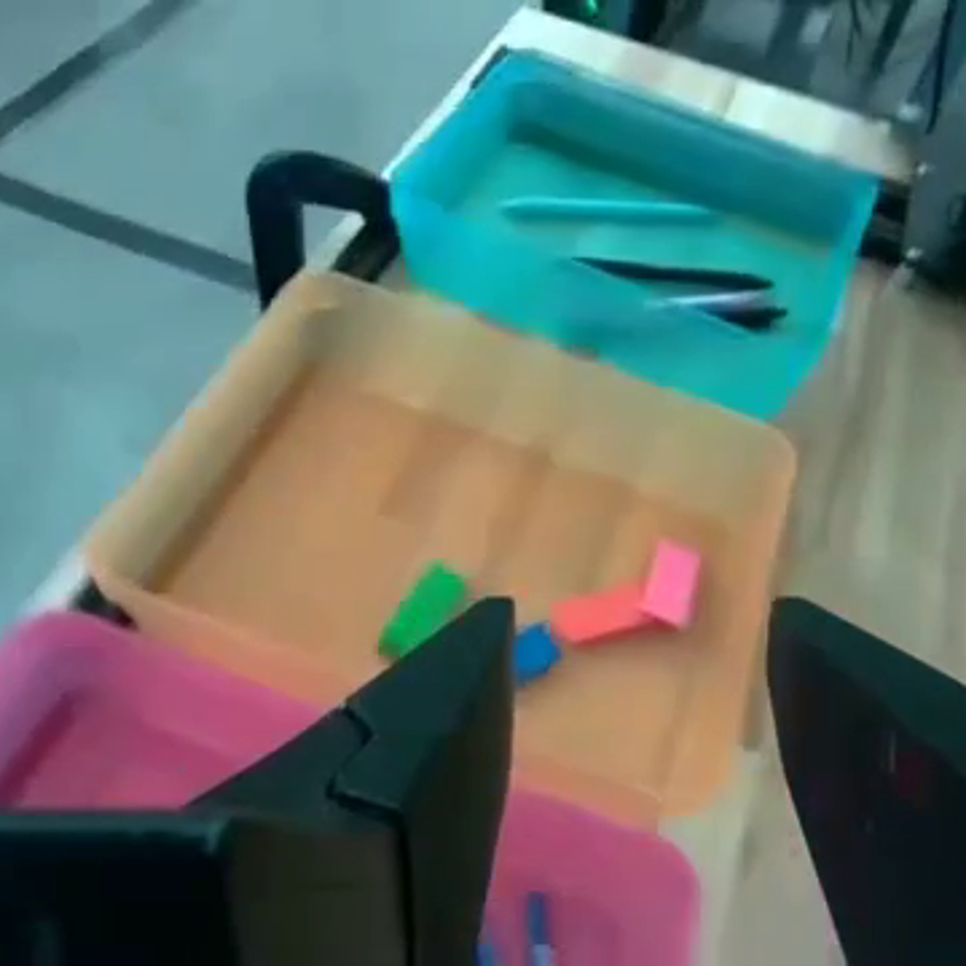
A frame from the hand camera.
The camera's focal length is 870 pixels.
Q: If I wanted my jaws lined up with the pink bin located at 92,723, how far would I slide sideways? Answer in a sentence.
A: The lateral move that lines the hand up with the pink bin located at 92,723 is 20.5 cm left.
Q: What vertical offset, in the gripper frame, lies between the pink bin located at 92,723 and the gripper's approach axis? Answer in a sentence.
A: The tool-frame vertical offset from the gripper line to the pink bin located at 92,723 comes out to 15.0 cm down.
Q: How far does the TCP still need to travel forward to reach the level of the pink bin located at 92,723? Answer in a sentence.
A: The approach-axis offset between the TCP and the pink bin located at 92,723 is 19.6 cm.
